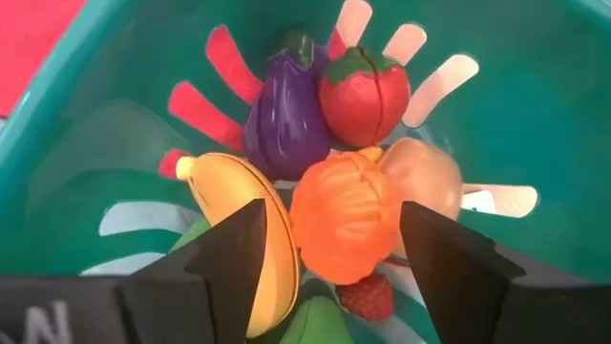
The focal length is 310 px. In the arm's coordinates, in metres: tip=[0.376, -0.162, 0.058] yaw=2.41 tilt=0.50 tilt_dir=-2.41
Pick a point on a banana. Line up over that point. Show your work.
Banana: pixel (278, 256)
Spot straight below the gripper: (330, 221)
Gap right in the picture: about -0.020 m
Gap up in the picture: about -0.017 m
Picture right, in the arm's axes = (cos(yaw), sin(yaw)) = (cos(2.41), sin(2.41)) = (-0.744, 0.668)
Picture up, in the arm's axes = (-sin(yaw), cos(yaw)) = (-0.668, -0.744)
Move = gap right * picture right + gap up * picture up = -0.020 * (-0.744, 0.668) + (-0.017) * (-0.668, -0.744) = (0.026, -0.001) m
Target = tip + move = (0.376, -0.162) + (0.026, -0.001) = (0.402, -0.163) m
Length of the move = sqrt(0.026^2 + (-0.001)^2) = 0.026 m
Lined up before moving (within 0.02 m)? 0.026 >= 0.02, so no
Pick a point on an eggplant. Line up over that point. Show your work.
Eggplant: pixel (279, 106)
Spot straight below the gripper: (330, 221)
Gap right in the picture: about -0.021 m
Gap up in the picture: about 0.051 m
Picture right, in the arm's axes = (cos(yaw), sin(yaw)) = (cos(2.41), sin(2.41)) = (-0.744, 0.668)
Picture up, in the arm's axes = (-sin(yaw), cos(yaw)) = (-0.668, -0.744)
Move = gap right * picture right + gap up * picture up = -0.021 * (-0.744, 0.668) + 0.051 * (-0.668, -0.744) = (-0.018, -0.052) m
Target = tip + move = (0.376, -0.162) + (-0.018, -0.052) = (0.358, -0.214) m
Length of the move = sqrt((-0.018)^2 + (-0.052)^2) = 0.055 m
Lined up before moving (within 0.02 m)? 0.055 >= 0.02, so no
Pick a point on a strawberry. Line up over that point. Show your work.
Strawberry: pixel (363, 95)
Spot straight below the gripper: (330, 221)
Gap right in the picture: about 0.017 m
Gap up in the picture: about 0.056 m
Picture right, in the arm's axes = (cos(yaw), sin(yaw)) = (cos(2.41), sin(2.41)) = (-0.744, 0.668)
Picture up, in the arm's axes = (-sin(yaw), cos(yaw)) = (-0.668, -0.744)
Move = gap right * picture right + gap up * picture up = 0.017 * (-0.744, 0.668) + 0.056 * (-0.668, -0.744) = (-0.050, -0.030) m
Target = tip + move = (0.376, -0.162) + (-0.050, -0.030) = (0.326, -0.192) m
Length of the move = sqrt((-0.050)^2 + (-0.030)^2) = 0.058 m
Lined up before moving (within 0.02 m)? 0.058 >= 0.02, so no
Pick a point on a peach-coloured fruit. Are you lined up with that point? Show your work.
Peach-coloured fruit: pixel (427, 177)
Spot straight below the gripper: (330, 221)
Gap right in the picture: about 0.046 m
Gap up in the picture: about 0.019 m
Picture right, in the arm's axes = (cos(yaw), sin(yaw)) = (cos(2.41), sin(2.41)) = (-0.744, 0.668)
Picture up, in the arm's axes = (-sin(yaw), cos(yaw)) = (-0.668, -0.744)
Move = gap right * picture right + gap up * picture up = 0.046 * (-0.744, 0.668) + 0.019 * (-0.668, -0.744) = (-0.047, 0.017) m
Target = tip + move = (0.376, -0.162) + (-0.047, 0.017) = (0.329, -0.145) m
Length of the move = sqrt((-0.047)^2 + 0.017^2) = 0.050 m
Lined up (within 0.02 m)? 0.050 >= 0.02, so no
